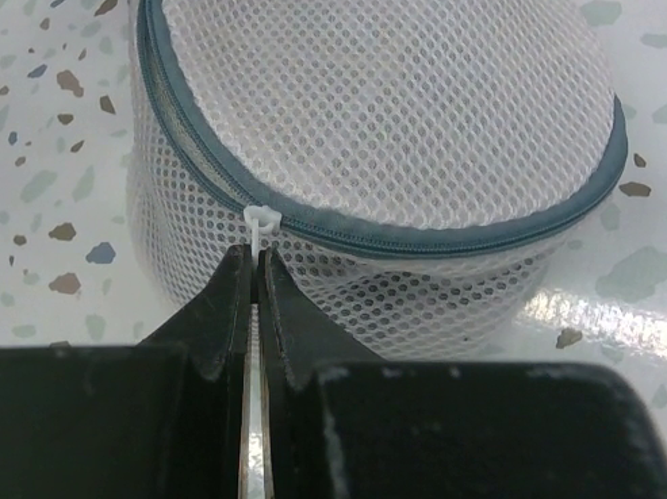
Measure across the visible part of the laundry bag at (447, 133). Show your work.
Real span ≈ 15.5 cm
Edges: (130, 51), (619, 178)
Span in the image = sqrt((619 - 130)^2 + (178 - 51)^2) = 505 px
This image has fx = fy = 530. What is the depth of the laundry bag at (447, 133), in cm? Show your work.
Depth = focal length * real span / span in the image = 530 * 15.5 / 505 = 16.3 cm
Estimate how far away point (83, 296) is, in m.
0.28
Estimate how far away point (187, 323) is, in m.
0.09
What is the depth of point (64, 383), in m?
0.03
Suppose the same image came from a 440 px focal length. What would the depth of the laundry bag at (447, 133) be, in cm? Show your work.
Depth = focal length * real span / span in the image = 440 * 15.5 / 505 = 13.5 cm
